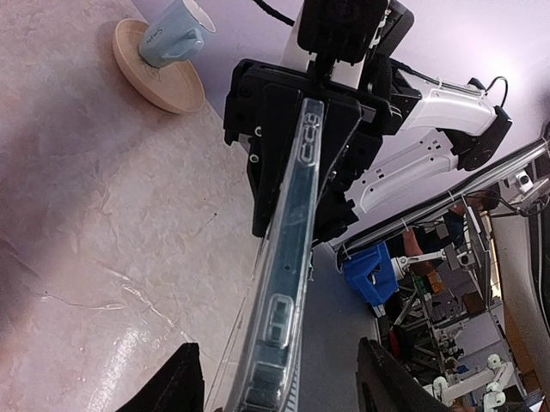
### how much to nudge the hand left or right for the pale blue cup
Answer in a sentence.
The lateral shift required before the jaws line up with the pale blue cup is 146 millimeters left.

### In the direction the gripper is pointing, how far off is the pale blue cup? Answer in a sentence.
The remaining forward travel before the fingers are even with the pale blue cup is 385 millimeters.

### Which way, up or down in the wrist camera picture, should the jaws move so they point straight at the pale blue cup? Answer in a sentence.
Seen from the hand camera, aiming at the pale blue cup calls for a shift up.

